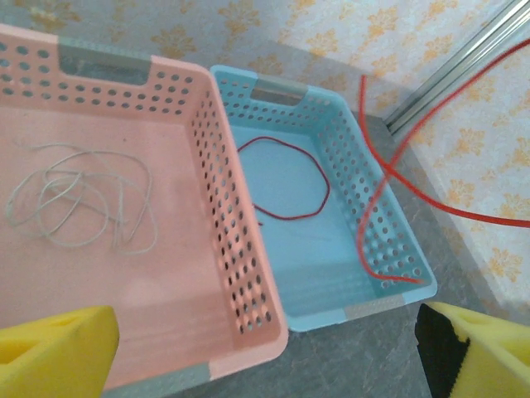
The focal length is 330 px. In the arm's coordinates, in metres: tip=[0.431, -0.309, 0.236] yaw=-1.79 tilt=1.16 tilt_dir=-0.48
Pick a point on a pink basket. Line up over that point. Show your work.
Pink basket: pixel (195, 302)
Spot straight below the gripper: (154, 379)
Gap right in the image ≈ 0.042 m
Gap up in the image ≈ 0.076 m
Image right, in the arm's axes = (cos(yaw), sin(yaw)) = (cos(-1.79), sin(-1.79)) = (-0.217, -0.976)
Image up, in the arm's axes = (-sin(yaw), cos(yaw)) = (0.976, -0.217)
Move = gap right × image right + gap up × image up = 0.042 × (-0.217, -0.976) + 0.076 × (0.976, -0.217) = (0.065, -0.057) m
Goal = tip + move = (0.431, -0.309) + (0.065, -0.057) = (0.496, -0.366) m
Distance to move = √(0.065² + (-0.057)²) = 0.086 m
Lined up before moving (within 0.02 m)? 0.086 ≥ 0.02, so no
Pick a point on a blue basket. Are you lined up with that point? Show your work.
Blue basket: pixel (326, 289)
Spot straight below the gripper: (154, 379)
Gap right in the image ≈ 0.197 m
Gap up in the image ≈ 0.116 m
Image right, in the arm's axes = (cos(yaw), sin(yaw)) = (cos(-1.79), sin(-1.79)) = (-0.217, -0.976)
Image up, in the arm's axes = (-sin(yaw), cos(yaw)) = (0.976, -0.217)
Move = gap right × image right + gap up × image up = 0.197 × (-0.217, -0.976) + 0.116 × (0.976, -0.217) = (0.070, -0.217) m
Goal = tip + move = (0.431, -0.309) + (0.070, -0.217) = (0.501, -0.526) m
Distance to move = √(0.070² + (-0.217)²) = 0.228 m
Lined up (within 0.02 m)? 0.228 ≥ 0.02, so no
